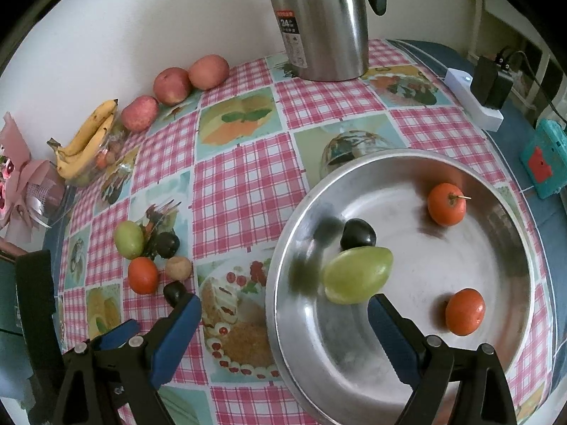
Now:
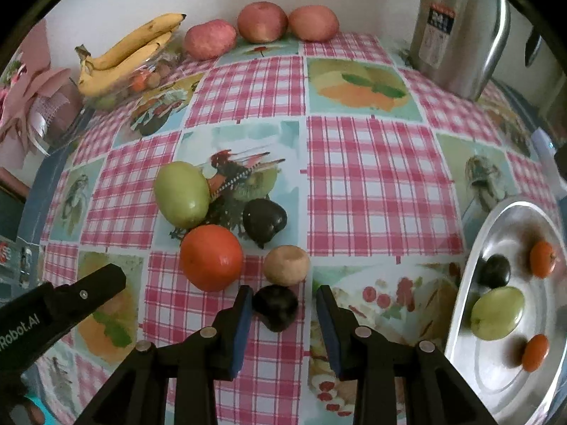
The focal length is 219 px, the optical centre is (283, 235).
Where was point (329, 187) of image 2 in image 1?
[203, 212]
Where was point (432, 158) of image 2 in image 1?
[285, 158]
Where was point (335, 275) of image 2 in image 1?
[208, 269]
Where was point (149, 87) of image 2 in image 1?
[109, 164]
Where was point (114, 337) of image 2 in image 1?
hidden
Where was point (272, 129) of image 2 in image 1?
[175, 182]
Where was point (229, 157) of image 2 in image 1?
[154, 209]
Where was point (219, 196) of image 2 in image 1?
[151, 236]
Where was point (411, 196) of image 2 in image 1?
[260, 198]
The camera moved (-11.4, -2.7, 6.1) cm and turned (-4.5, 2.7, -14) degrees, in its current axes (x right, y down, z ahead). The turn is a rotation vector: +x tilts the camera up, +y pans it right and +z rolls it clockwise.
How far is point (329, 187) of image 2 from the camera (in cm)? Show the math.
In image 1: (203, 212)
Lens distortion: small
With the camera's turn undone = (203, 212) rotated by (4.5, -2.7, 14) degrees = (200, 173)
Parallax in x = 200 - 329 = -129 px
Pixels from centre = 200 - 283 = -83 px
Depth = (focal length * move right - pixels from centre * move ahead) / parallax = (219 * (-11.4) - (-83) * 6.1) / (-129) = (-2496.6 - (-506.3)) / (-129) = -1990.3 / (-129) = 15.4 cm
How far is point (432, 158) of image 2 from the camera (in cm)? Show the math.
In image 1: (285, 158)
Lens distortion: too large to triangulate
Estimated depth ≈ 14.5 cm
